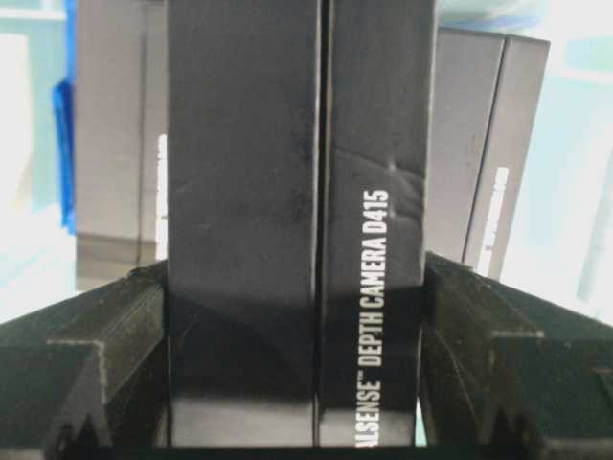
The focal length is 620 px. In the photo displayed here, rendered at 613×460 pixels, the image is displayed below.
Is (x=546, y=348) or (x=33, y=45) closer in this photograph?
(x=546, y=348)

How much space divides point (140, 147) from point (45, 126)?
79 mm

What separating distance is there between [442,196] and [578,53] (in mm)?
144

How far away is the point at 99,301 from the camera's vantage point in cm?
12.0

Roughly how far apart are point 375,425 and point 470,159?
0.186 metres

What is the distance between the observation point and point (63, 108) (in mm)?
338

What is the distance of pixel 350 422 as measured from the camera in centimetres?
13.8

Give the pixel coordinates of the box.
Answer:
(296, 192)

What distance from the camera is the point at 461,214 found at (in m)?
0.301

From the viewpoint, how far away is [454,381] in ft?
0.389

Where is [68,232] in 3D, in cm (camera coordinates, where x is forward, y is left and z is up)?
(37.0, 13.9, 0.3)

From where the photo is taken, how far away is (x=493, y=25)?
32.3cm

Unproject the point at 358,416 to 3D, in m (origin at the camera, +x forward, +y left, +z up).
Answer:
(0.137, -0.012, -0.039)

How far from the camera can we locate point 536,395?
0.087m

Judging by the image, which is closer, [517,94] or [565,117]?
[517,94]

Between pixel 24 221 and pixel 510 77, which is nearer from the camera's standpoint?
pixel 510 77

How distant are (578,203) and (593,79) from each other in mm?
85

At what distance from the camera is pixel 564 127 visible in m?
0.404
